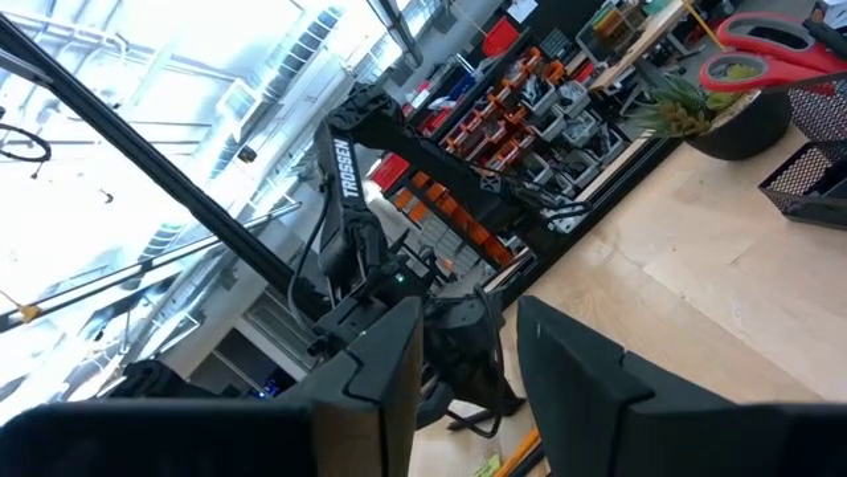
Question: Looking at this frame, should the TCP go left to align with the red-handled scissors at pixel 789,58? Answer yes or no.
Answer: No

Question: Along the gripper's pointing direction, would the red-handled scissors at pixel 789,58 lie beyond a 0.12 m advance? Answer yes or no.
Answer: Yes

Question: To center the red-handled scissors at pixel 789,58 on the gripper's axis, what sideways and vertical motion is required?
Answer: Right: 0.266 m, up: 0.072 m

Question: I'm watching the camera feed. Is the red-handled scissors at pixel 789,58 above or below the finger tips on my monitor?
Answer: Above

